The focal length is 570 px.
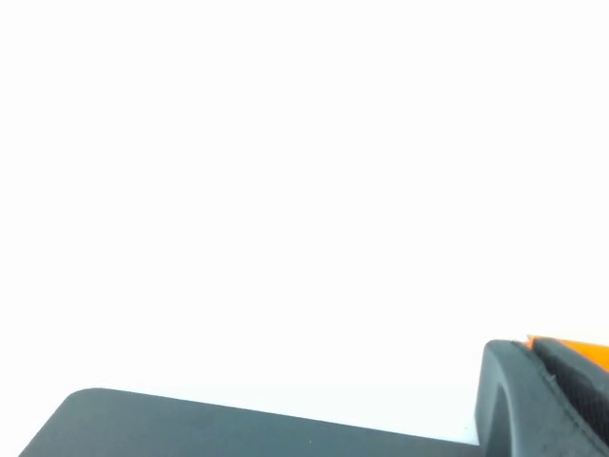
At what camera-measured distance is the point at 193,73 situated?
0.54 metres

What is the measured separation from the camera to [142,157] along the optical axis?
55.9 centimetres

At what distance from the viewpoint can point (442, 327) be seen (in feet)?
1.94

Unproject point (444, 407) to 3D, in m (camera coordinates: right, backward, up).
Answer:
(0.152, -0.611, -0.180)

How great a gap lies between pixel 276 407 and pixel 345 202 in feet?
0.76

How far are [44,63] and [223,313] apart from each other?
29.3 cm

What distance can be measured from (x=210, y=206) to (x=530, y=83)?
1.054 feet

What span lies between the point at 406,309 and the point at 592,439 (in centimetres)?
51.8

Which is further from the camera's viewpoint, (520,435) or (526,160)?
(526,160)

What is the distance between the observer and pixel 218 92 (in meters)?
0.54

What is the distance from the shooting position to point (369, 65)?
0.53m

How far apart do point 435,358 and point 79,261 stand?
0.38 meters

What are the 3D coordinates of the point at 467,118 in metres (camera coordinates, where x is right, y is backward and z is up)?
(0.156, -0.541, 0.111)

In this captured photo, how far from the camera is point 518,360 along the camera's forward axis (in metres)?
0.10

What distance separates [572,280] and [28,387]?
56.5 centimetres

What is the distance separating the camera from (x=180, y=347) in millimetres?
599

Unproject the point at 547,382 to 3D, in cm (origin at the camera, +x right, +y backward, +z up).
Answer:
(3.9, -9.1, -2.3)

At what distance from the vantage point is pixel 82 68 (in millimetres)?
540

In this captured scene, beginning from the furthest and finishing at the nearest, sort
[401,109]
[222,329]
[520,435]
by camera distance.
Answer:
[222,329], [401,109], [520,435]

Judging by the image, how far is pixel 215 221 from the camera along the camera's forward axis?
0.57 metres

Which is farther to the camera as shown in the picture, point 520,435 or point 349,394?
point 349,394

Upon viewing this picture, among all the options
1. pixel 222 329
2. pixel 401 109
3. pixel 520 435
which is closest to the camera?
pixel 520 435
